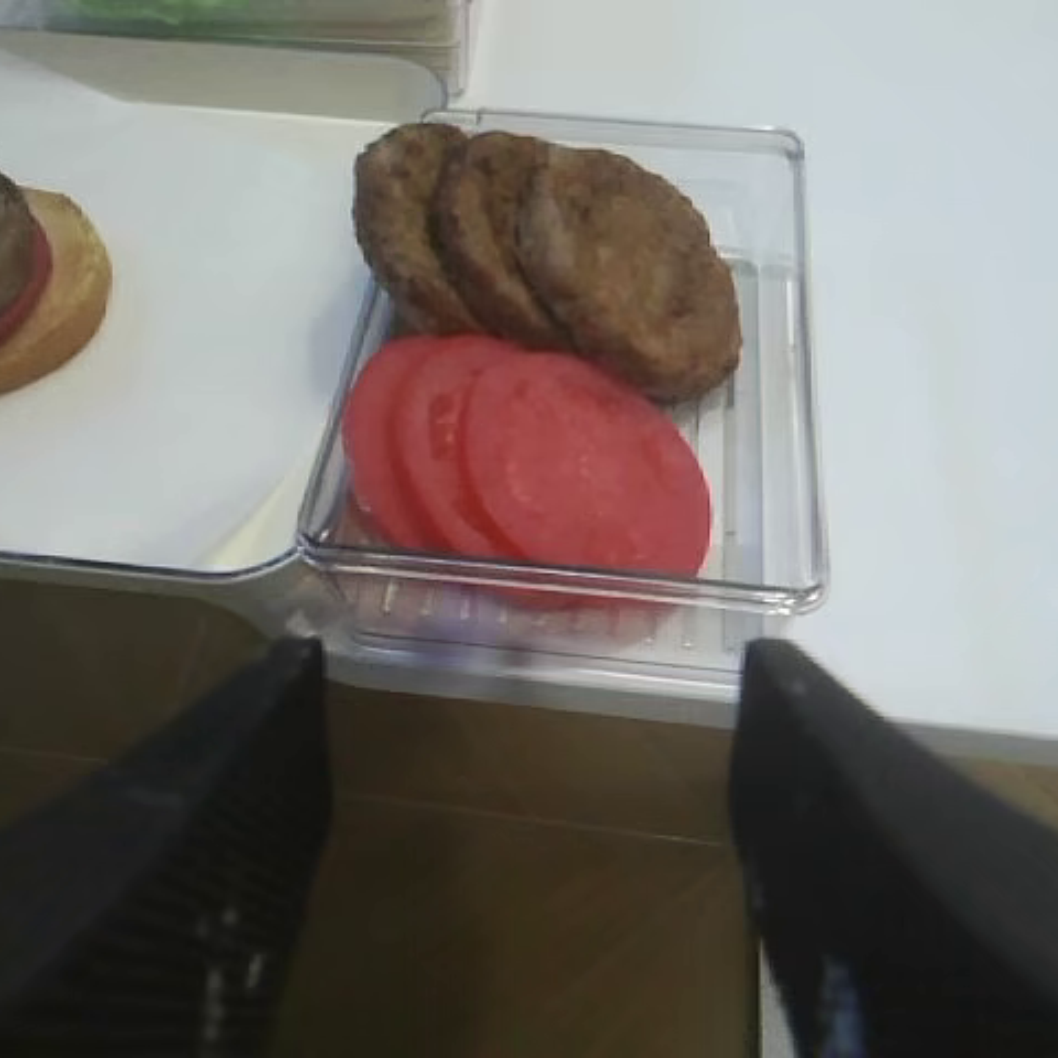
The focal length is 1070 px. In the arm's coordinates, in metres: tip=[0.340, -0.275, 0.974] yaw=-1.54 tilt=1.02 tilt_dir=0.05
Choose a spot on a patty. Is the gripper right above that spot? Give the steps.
Patty: at (616, 254)
Going straight down, the gripper lands at: (549, 1011)
Error right in the picture ≈ 0.022 m
Error up in the picture ≈ 0.207 m
Picture right, in the arm's axes = (cos(yaw), sin(yaw)) = (cos(-1.54), sin(-1.54)) = (0.031, -1.000)
Picture up, in the arm's axes = (-sin(yaw), cos(yaw)) = (1.000, 0.031)
Move = error right * picture right + error up * picture up = 0.022 * (0.031, -1.000) + 0.207 * (1.000, 0.031) = (0.208, -0.016) m
Target = tip + move = (0.340, -0.275) + (0.208, -0.016) = (0.548, -0.291) m
Distance to move = sqrt(0.208^2 + (-0.016)^2) = 0.209 m
Lined up (within 0.02 m)? 0.209 >= 0.02, so no
